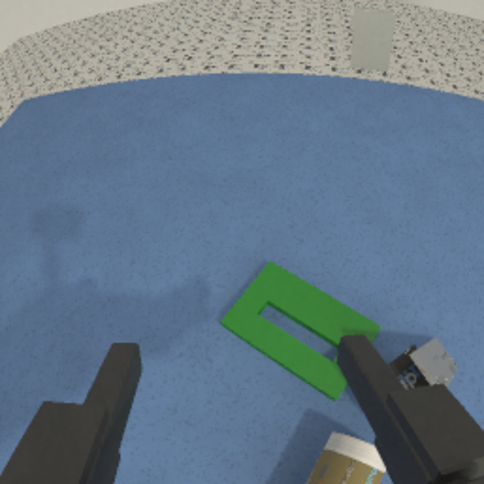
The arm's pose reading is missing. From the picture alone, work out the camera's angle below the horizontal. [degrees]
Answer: 55
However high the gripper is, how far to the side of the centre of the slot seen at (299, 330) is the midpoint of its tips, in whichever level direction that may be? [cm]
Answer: 8.2
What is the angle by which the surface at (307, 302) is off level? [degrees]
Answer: 0
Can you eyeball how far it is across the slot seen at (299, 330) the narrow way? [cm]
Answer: 1.8
